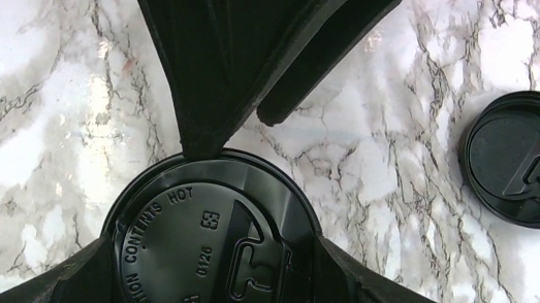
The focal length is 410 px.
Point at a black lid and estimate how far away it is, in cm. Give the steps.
Location: (508, 153)
Edges: (508, 95), (508, 220)
Span in pixels = 220 - 95 = 125 px
Physical span ≈ 8.5 cm
Distance = focal length × physical span / span in pixels = 410 × 8.5 / 125 = 27.9 cm
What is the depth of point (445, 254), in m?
0.274
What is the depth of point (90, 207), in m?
0.264
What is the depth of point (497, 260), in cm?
27.5
